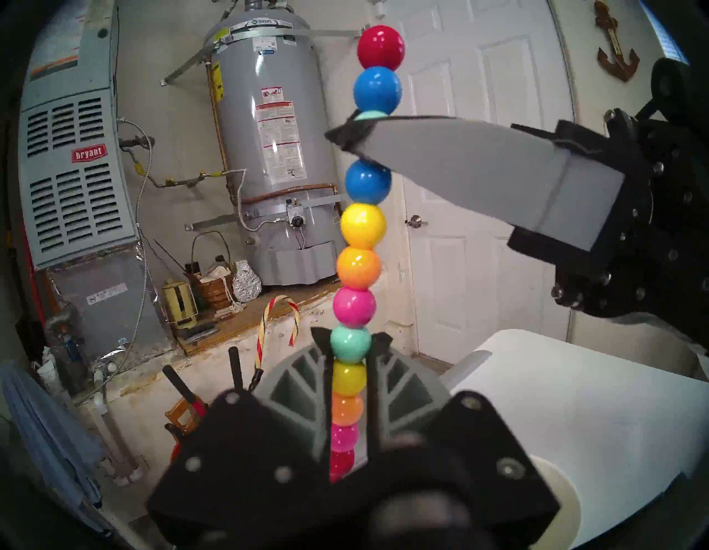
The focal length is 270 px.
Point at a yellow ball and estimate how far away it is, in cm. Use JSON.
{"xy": [361, 226], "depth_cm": 9.4}
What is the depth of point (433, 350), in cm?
162.1
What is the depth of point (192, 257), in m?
1.415
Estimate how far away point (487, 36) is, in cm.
88.8
